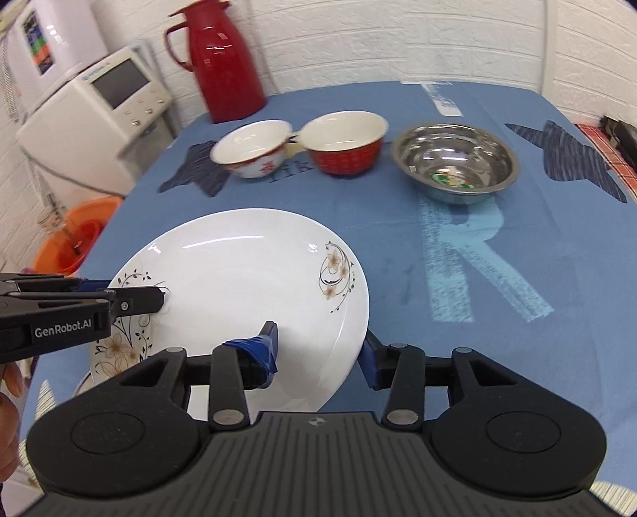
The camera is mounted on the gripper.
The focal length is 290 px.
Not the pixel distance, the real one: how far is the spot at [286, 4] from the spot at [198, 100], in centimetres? Around 35 cm.
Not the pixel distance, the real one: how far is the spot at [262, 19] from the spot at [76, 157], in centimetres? Around 57 cm.
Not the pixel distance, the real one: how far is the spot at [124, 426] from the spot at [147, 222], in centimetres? Around 43 cm.
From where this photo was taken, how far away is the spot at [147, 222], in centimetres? Around 41 cm.
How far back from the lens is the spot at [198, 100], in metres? Around 0.67 m.
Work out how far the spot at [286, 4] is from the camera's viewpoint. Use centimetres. Around 47 cm.
